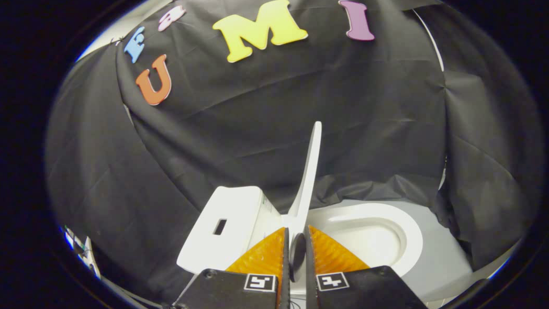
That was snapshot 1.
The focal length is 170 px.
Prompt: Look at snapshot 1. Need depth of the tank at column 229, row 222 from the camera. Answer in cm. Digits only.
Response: 43.2

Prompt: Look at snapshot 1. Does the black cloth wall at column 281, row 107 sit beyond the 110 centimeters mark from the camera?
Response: Nope

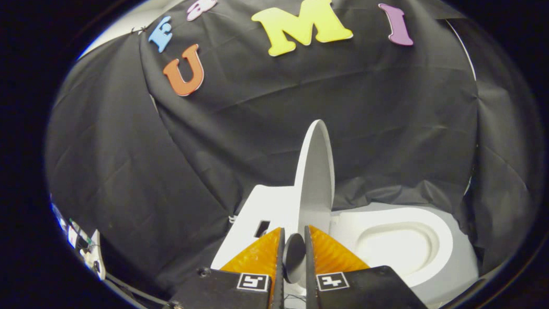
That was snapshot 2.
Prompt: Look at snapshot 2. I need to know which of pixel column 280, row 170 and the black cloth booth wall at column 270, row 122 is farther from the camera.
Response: pixel column 280, row 170

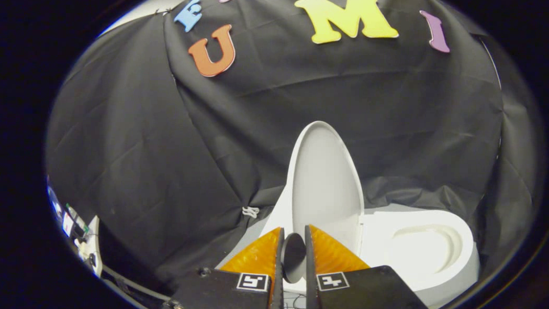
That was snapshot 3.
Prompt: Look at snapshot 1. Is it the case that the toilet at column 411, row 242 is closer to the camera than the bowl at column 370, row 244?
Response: Yep

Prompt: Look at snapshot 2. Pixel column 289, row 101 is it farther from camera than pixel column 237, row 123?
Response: Nope

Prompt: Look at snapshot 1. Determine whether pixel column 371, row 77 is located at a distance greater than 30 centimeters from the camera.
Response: Yep

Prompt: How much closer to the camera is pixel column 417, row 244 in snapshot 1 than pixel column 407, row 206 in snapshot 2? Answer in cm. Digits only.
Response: 51.2

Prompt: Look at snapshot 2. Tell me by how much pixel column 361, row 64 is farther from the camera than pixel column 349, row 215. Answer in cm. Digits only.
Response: 7.6

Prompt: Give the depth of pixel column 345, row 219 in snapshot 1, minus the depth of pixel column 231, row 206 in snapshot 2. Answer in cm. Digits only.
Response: -83.8

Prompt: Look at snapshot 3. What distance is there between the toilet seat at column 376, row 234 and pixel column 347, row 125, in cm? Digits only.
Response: 58.6

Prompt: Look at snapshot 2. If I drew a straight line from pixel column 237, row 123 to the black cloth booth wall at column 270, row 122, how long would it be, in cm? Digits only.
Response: 20.5

